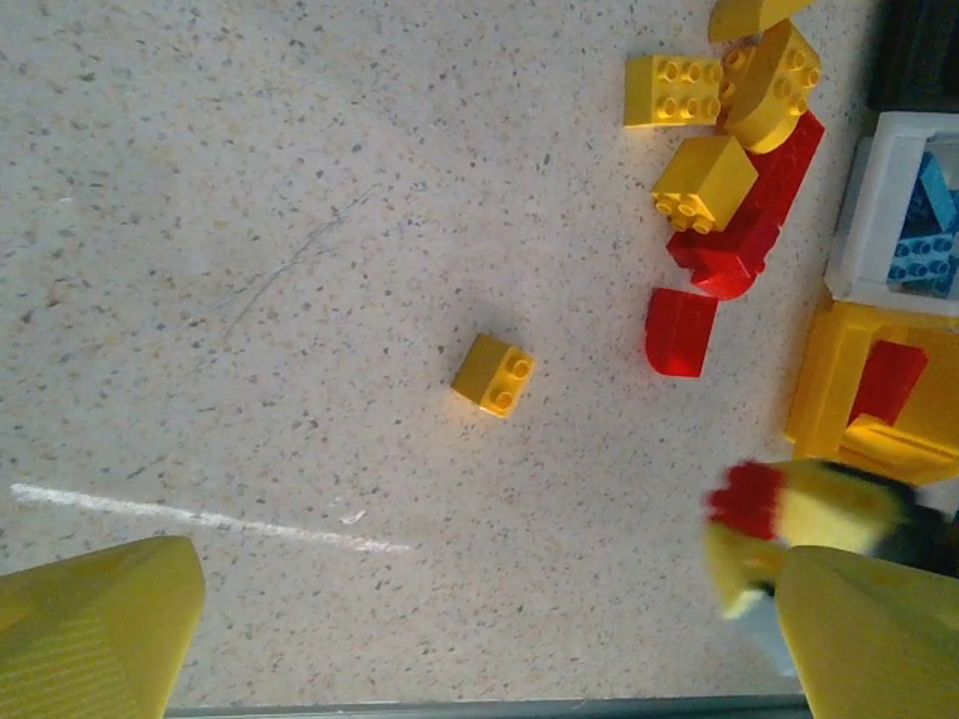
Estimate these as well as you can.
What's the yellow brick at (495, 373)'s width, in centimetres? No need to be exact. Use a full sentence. The yellow brick at (495, 373) is roughly 3 cm across.
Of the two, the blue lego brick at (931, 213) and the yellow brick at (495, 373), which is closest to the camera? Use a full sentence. Between the blue lego brick at (931, 213) and the yellow brick at (495, 373), the one more in the foreground is the yellow brick.
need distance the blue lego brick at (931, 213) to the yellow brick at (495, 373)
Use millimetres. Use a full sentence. The distance from the blue lego brick at (931, 213) to the yellow brick at (495, 373) is 371 mm.
